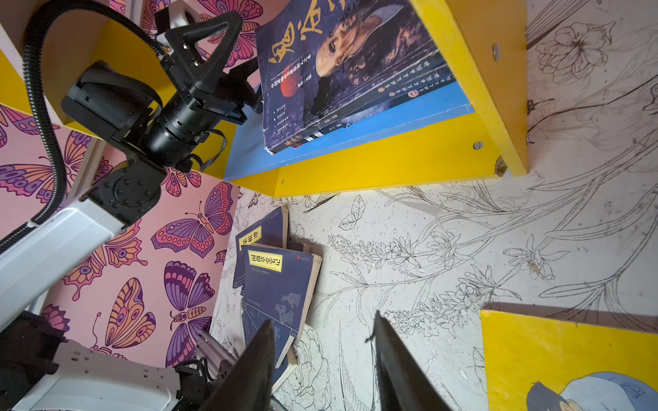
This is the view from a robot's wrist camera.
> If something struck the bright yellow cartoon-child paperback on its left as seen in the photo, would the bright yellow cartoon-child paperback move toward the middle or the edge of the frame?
The edge
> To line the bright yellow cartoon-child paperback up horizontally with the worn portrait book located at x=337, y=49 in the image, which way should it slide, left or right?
Left
